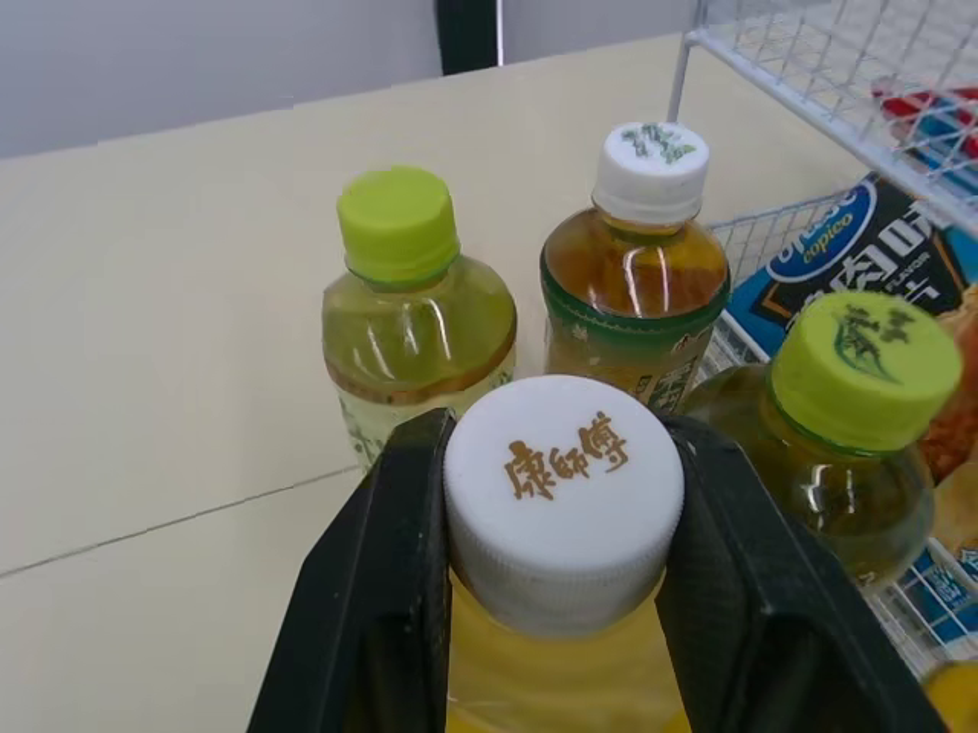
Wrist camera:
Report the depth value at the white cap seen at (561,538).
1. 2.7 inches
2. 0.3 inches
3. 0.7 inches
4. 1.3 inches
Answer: 1. 2.7 inches
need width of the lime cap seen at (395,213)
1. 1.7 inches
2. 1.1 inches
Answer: 2. 1.1 inches
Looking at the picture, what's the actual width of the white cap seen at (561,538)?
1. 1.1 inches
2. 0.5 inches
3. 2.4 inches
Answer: 1. 1.1 inches
